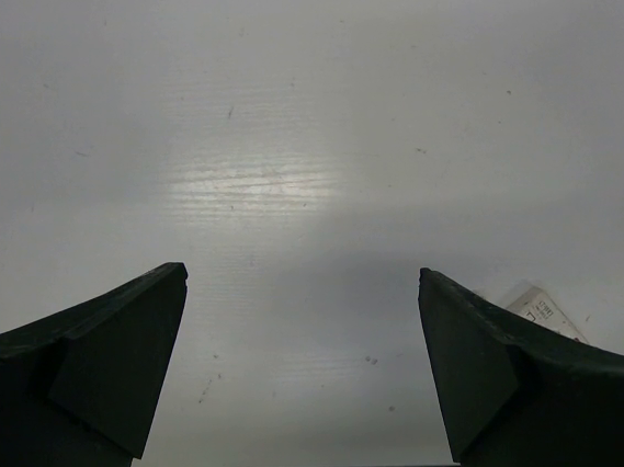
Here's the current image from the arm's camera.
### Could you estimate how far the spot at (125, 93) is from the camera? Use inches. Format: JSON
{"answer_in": 12.5}

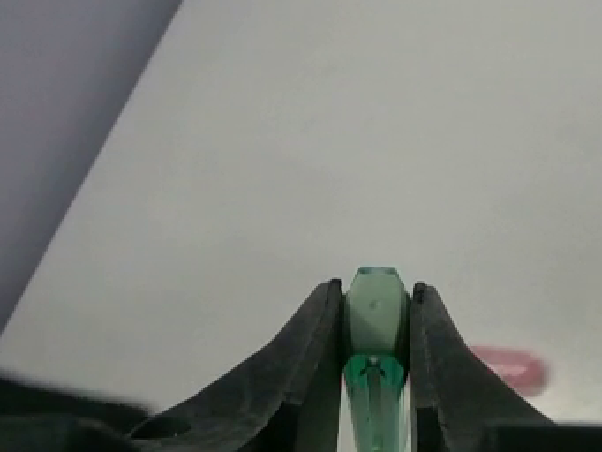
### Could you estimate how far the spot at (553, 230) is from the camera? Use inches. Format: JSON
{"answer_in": 14.8}

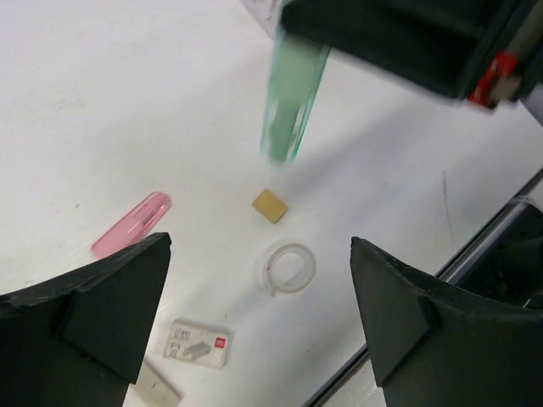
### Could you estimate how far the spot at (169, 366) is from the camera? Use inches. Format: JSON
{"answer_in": 11.6}

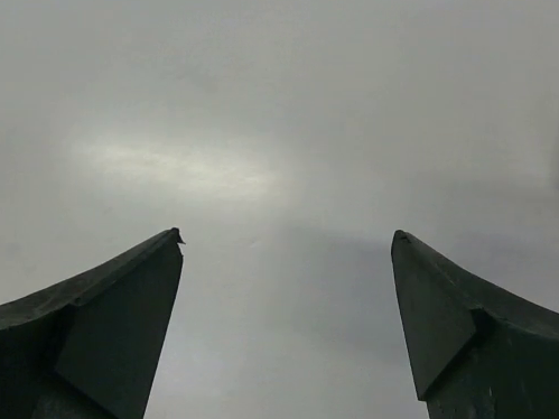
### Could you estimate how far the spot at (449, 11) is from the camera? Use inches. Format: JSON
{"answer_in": 11.5}

